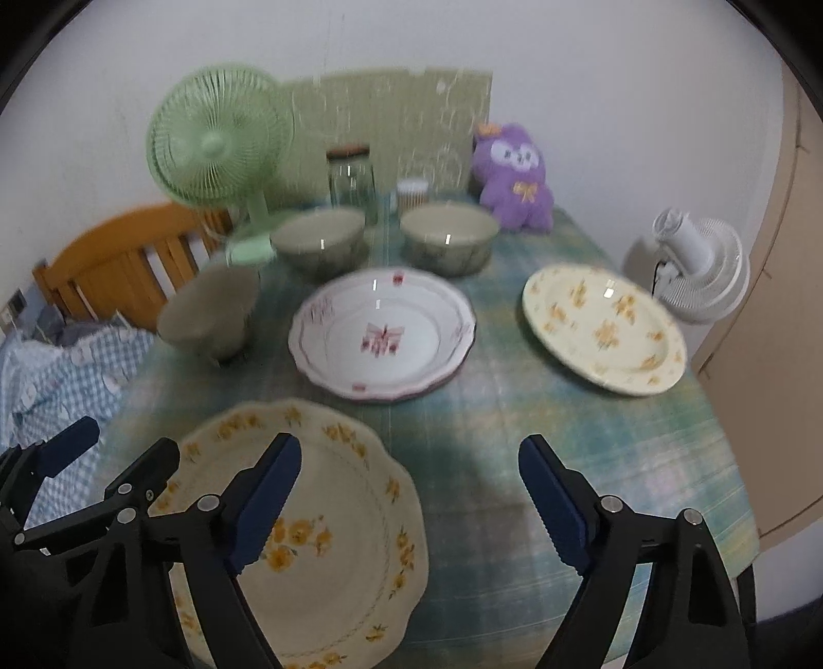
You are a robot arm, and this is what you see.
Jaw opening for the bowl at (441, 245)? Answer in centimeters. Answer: 9.8 cm
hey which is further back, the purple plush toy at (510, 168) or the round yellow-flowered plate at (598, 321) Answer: the purple plush toy
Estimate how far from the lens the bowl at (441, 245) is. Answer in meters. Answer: 0.325 m
